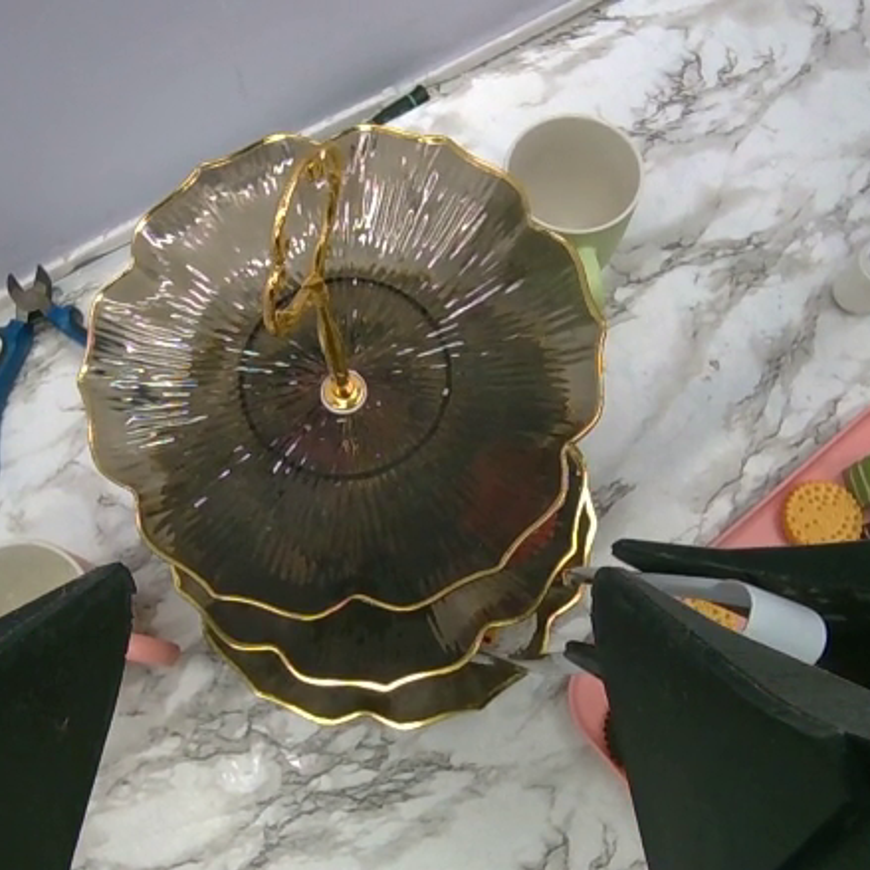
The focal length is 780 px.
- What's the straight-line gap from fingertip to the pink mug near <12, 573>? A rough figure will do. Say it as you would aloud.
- Thirteen inches.
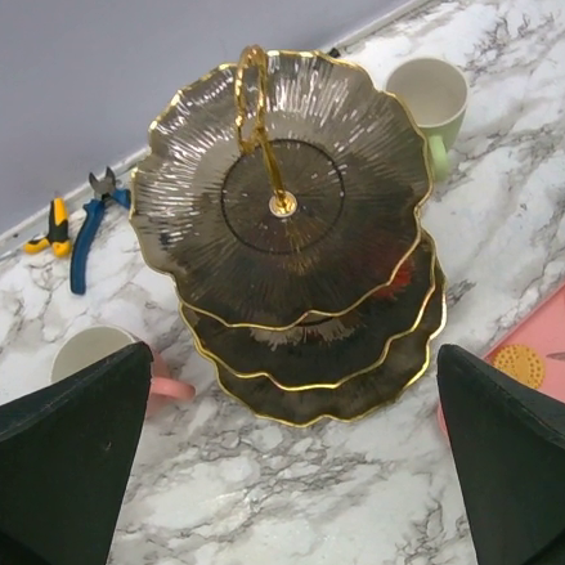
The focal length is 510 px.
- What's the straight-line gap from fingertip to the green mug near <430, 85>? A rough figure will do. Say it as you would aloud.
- Seventeen inches.
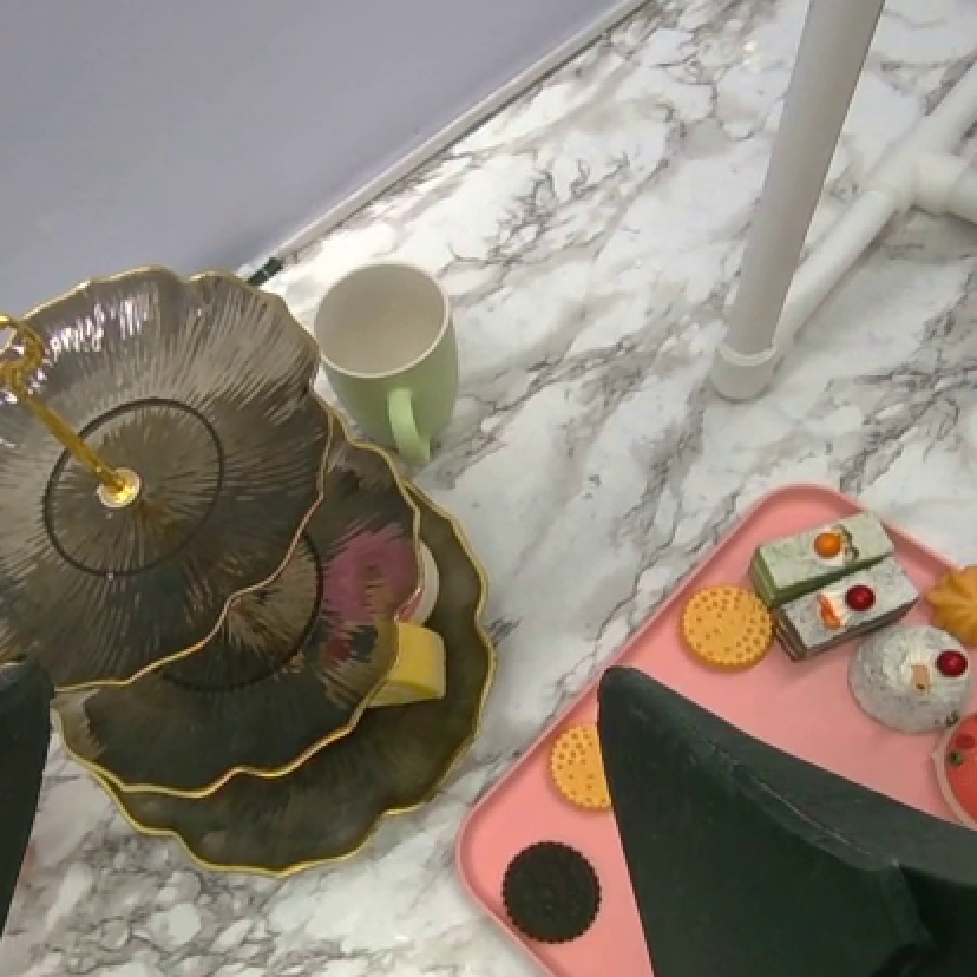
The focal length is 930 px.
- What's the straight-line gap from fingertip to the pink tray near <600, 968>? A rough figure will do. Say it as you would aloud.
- Fifteen inches.
